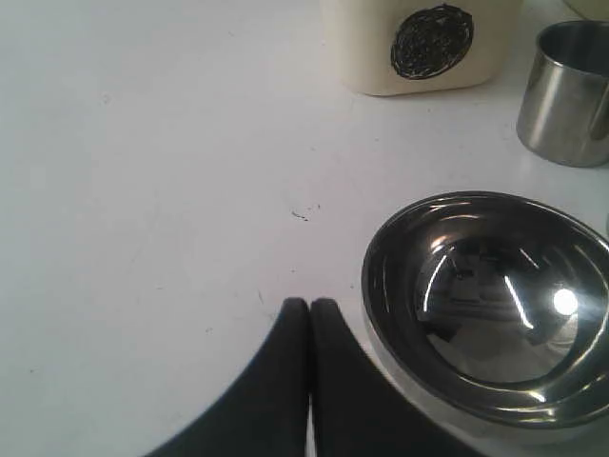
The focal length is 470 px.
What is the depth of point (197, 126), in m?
0.41
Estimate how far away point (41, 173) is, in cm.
37.3
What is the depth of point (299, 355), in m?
0.09
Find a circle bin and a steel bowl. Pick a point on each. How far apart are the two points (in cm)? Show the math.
Circle bin: pixel (423, 43), depth ≈ 37.9 cm
Steel bowl: pixel (489, 306), depth ≈ 24.3 cm
Difference across the image ≈ 18.3 cm
Depth difference = 37.9 - 24.3 = 13.6 cm
Distance = √(difference across the image² + depth difference²) = √(18.3² + 13.6²) = 22.8 cm
